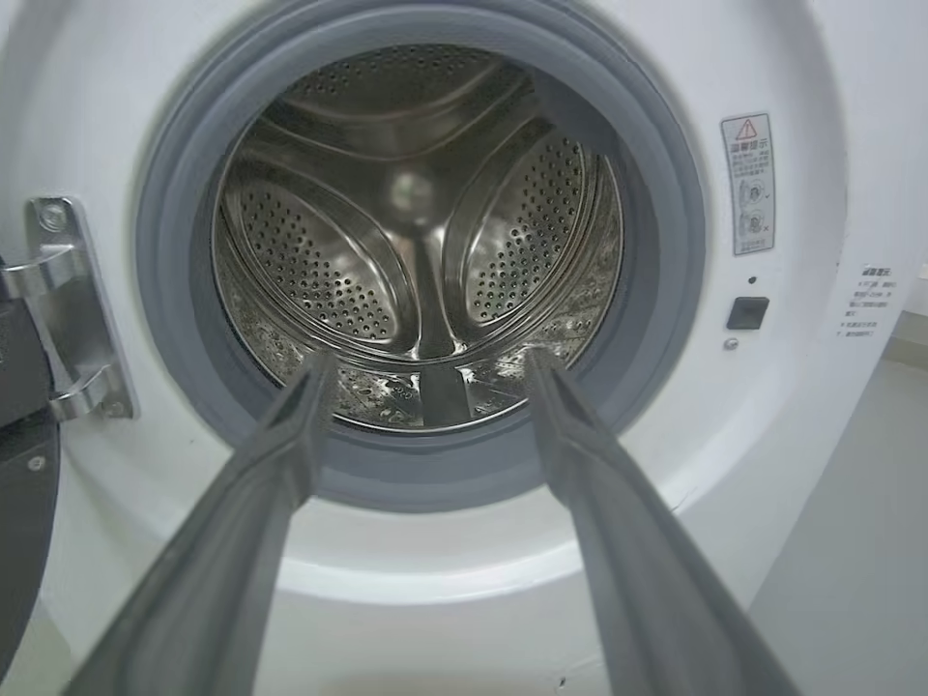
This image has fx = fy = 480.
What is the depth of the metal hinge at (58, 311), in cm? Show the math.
Actual span: about 12.2 cm
Opposite edges: (29, 201), (86, 412)
Span in pixels = sqrt((86 - 29)^2 + (412 - 201)^2) = 219 px
Depth = focal length * actual span / span in pixels = 480 * 12.2 / 219 = 26.7 cm
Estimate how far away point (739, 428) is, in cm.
33.6
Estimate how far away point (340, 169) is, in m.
0.647
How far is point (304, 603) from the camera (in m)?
0.382
